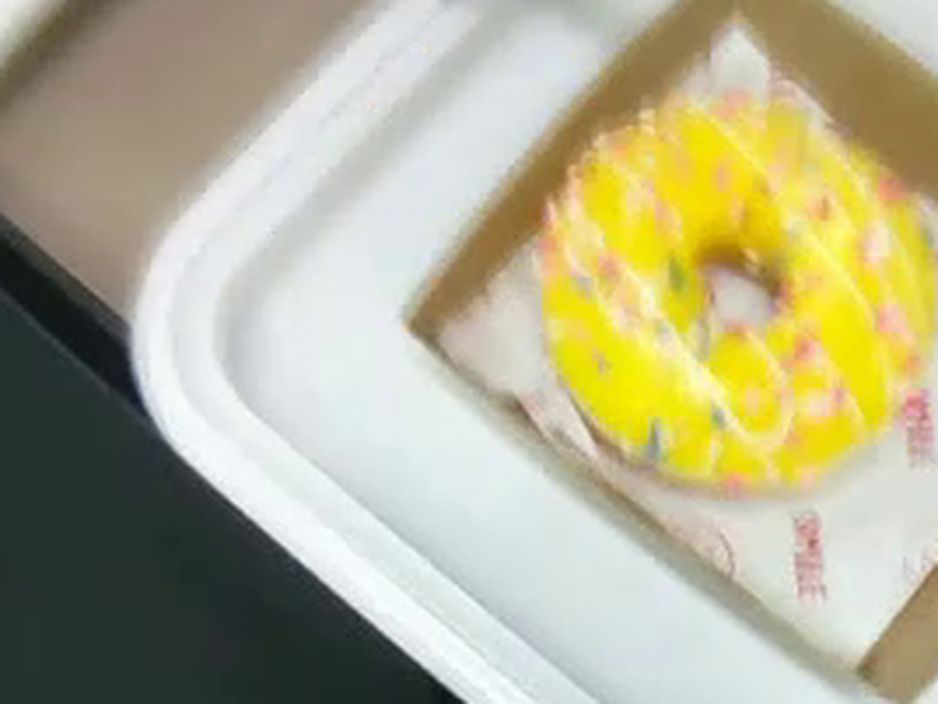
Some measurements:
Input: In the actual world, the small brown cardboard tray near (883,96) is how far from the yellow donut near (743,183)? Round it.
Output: 4 centimeters
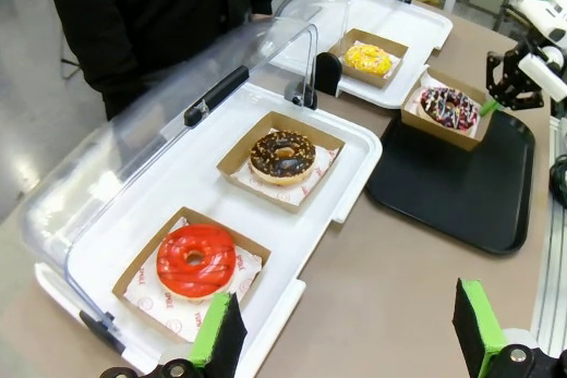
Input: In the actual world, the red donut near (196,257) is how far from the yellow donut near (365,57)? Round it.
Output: 49 centimeters
